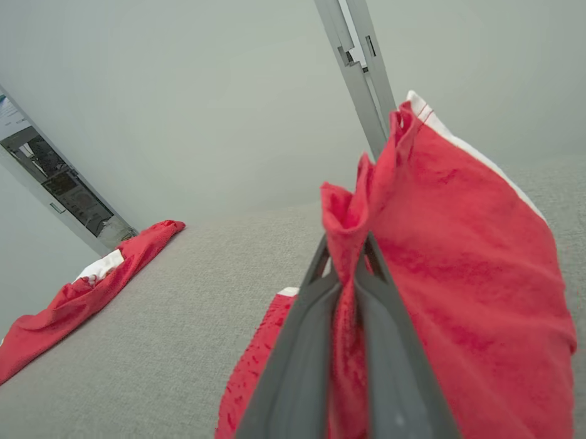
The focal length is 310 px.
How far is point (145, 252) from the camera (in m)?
0.481
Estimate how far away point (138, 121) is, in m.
0.797
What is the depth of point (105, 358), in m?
0.323
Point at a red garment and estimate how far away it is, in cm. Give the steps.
Position in the image: (37, 331)
Opposite edges: (59, 290), (83, 322)
Span in pixels = sqrt((83 - 59)**2 + (322 - 290)**2) = 40 px
Actual span ~ 5.0 cm
Distance from the camera = focal length * actual span / span in pixels = 310 * 5.0 / 40 = 38.8 cm
